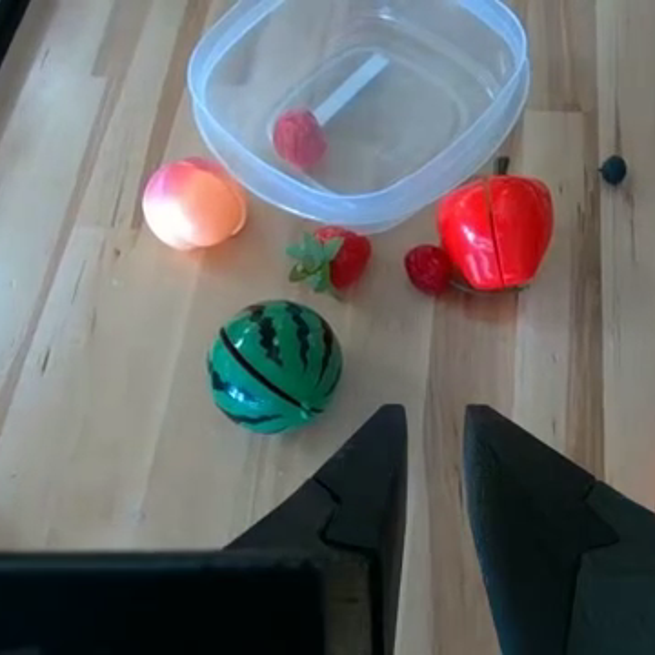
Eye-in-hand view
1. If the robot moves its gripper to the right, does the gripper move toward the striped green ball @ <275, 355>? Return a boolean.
false
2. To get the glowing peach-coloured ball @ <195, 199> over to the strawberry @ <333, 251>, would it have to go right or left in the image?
right
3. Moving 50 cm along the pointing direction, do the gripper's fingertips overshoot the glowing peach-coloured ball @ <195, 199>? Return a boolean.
true
